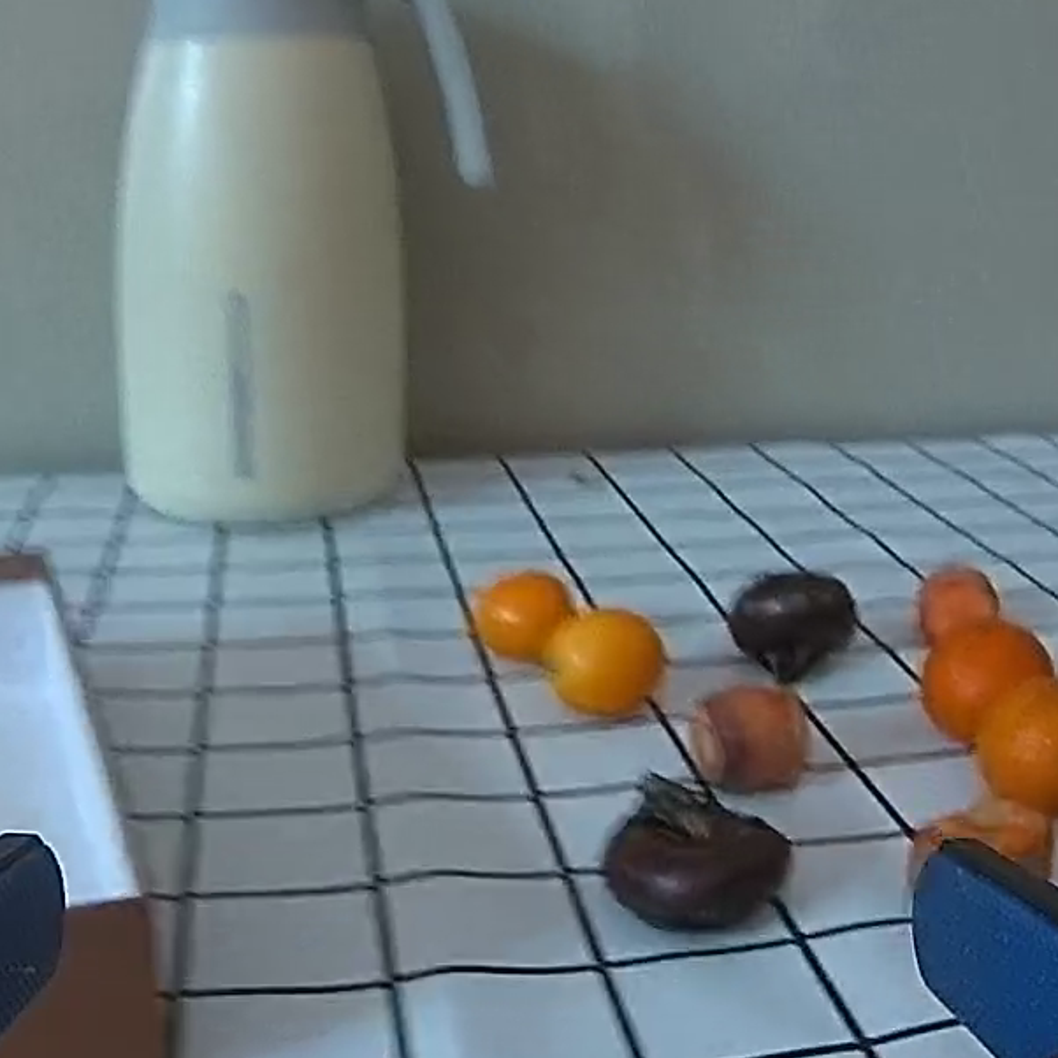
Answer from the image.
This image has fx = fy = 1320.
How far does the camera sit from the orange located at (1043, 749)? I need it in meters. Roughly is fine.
0.33 m

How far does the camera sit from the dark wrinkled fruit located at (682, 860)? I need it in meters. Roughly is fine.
0.29 m

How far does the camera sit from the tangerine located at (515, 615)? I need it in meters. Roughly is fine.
0.44 m

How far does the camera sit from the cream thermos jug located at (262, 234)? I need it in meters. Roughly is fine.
0.54 m

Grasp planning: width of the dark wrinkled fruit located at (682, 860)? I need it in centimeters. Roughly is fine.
4 cm

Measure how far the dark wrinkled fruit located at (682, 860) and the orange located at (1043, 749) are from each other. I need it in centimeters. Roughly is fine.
11 cm

